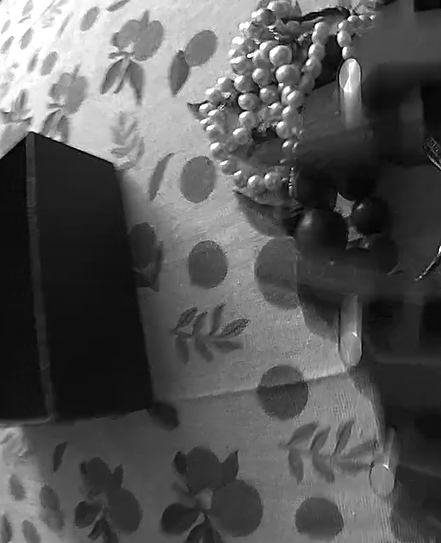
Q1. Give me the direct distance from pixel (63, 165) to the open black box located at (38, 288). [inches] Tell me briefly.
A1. Around 2.5 inches.

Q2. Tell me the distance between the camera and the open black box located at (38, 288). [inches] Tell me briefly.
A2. Estimated at 6.2 inches.

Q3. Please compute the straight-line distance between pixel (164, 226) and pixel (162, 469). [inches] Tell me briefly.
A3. My estimate is 4.4 inches.

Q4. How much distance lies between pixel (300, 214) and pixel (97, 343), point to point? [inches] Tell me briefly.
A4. approx 3.7 inches

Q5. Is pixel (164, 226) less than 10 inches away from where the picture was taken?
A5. yes

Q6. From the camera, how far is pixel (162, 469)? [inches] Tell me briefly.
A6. 7.3 inches from the camera.

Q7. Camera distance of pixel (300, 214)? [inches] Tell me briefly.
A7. Its depth is about 6.4 inches.

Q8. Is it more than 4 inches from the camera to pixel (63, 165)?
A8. yes

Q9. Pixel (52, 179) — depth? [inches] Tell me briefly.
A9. Its depth is about 7.0 inches.

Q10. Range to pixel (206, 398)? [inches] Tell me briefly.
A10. It's about 7.0 inches away.

